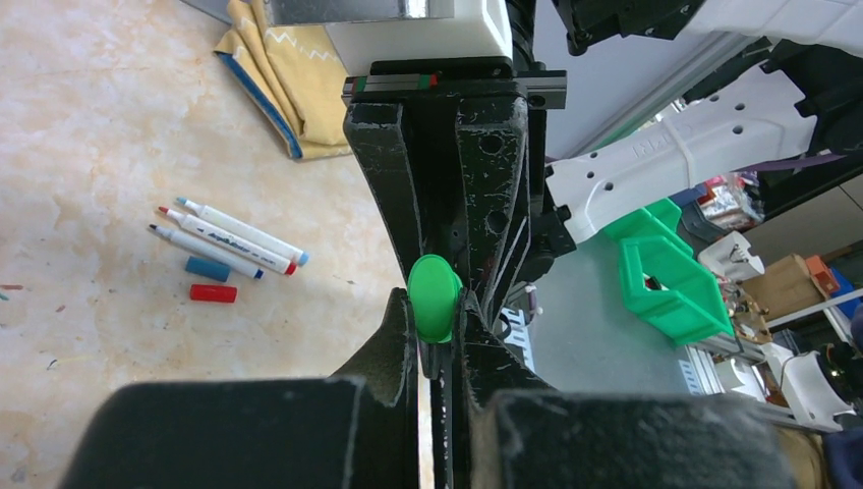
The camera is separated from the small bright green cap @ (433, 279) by 13.2 cm.
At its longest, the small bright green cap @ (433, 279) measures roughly 2.5 cm.
